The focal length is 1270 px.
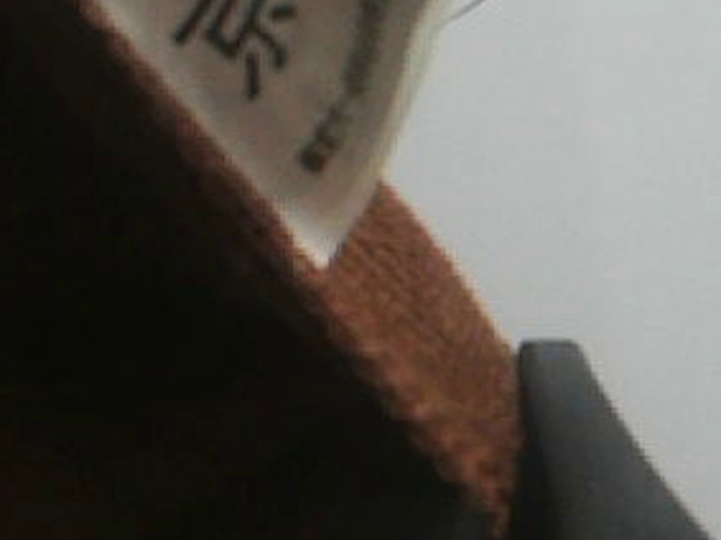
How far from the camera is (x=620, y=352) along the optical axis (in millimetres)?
889

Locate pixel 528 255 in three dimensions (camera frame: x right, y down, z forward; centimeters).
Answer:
(11.5, -0.9, 87.2)

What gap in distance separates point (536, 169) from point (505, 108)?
4.7cm

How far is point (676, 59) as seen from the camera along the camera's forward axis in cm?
86.3

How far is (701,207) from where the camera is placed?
879 millimetres

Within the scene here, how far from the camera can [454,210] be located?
863mm

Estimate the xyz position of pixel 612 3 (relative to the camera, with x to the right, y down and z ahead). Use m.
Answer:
(0.173, -0.182, 0.853)

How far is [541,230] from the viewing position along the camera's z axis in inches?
34.27

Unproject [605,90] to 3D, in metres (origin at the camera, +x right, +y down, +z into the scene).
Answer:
(0.168, -0.123, 0.860)

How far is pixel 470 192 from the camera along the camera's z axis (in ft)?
2.827

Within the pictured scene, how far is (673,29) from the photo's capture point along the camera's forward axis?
2.819ft

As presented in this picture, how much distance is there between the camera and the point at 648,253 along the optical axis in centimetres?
88.0

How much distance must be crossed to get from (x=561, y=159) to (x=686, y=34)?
0.125m

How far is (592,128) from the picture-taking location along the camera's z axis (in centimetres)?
86.4
